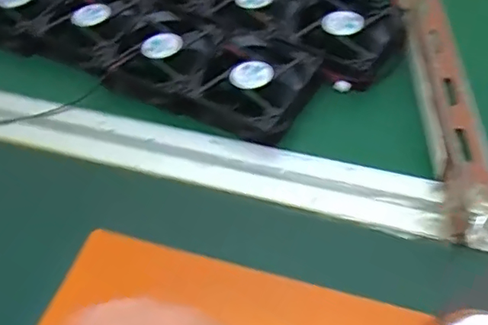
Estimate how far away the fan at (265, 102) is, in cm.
40.5
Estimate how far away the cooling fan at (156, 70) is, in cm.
43.0
